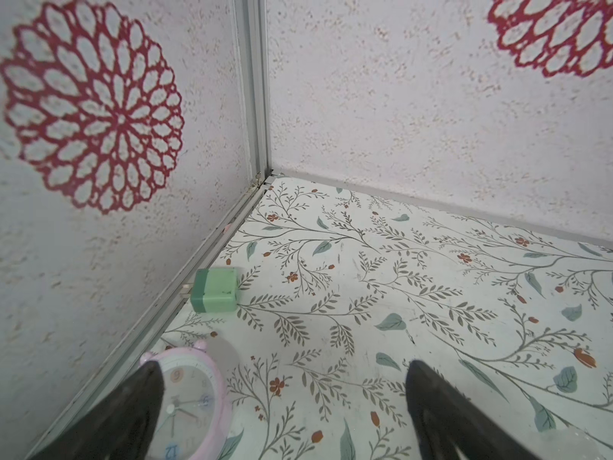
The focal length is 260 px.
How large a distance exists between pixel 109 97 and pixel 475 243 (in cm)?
44.1

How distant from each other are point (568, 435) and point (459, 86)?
350 mm

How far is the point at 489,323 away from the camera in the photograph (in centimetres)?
27.5

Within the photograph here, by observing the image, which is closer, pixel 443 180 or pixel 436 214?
pixel 436 214

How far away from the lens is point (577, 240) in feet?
1.187

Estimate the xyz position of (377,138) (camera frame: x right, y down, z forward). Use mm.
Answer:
(113, -139, 426)

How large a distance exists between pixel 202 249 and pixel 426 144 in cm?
36.9

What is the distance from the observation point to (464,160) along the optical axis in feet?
1.319

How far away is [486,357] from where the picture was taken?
9.89 inches

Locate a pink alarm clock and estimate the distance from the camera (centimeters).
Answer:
(189, 398), 19.5 centimeters

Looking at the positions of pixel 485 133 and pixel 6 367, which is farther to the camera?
pixel 485 133

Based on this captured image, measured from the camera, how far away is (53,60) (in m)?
0.180

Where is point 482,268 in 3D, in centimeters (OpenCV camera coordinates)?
(20.8, 4.3, 32.2)

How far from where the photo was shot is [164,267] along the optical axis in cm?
32.6

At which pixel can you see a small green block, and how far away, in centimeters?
(214, 291), 26.2 centimeters

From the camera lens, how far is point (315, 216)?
381mm

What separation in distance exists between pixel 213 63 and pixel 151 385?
363 millimetres

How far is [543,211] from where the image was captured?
0.403 metres

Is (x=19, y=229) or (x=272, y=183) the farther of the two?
(x=272, y=183)
